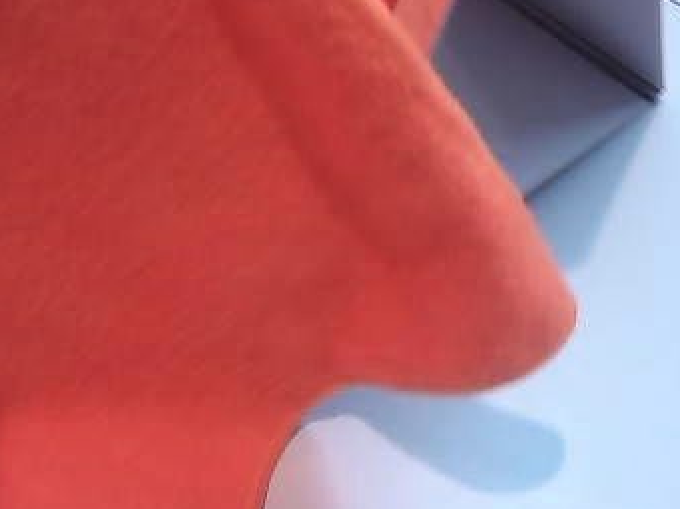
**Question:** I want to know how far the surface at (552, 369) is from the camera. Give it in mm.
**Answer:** The depth of the surface at (552, 369) is 307 mm.

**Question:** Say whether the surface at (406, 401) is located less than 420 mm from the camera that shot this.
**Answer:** Yes.

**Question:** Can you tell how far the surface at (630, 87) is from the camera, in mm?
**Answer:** The surface at (630, 87) has a depth from the camera of 385 mm.

